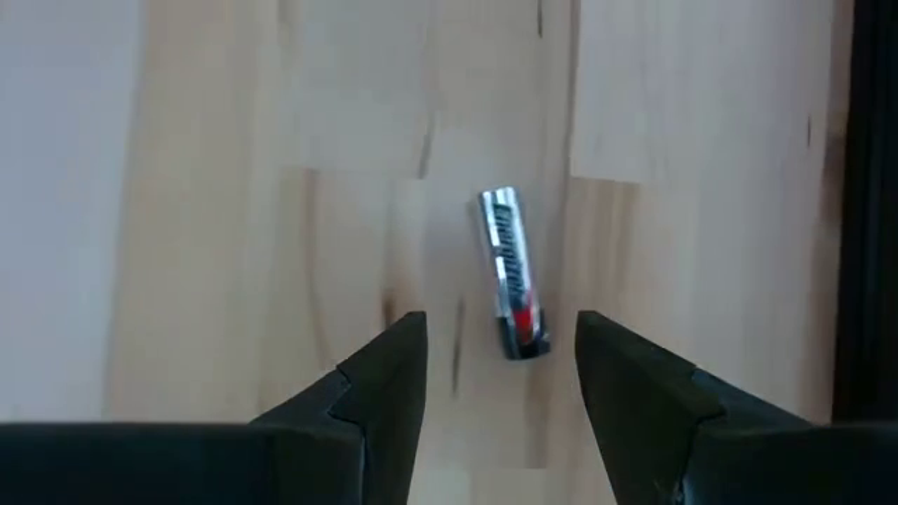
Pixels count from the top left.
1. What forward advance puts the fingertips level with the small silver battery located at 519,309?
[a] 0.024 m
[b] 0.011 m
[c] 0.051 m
a
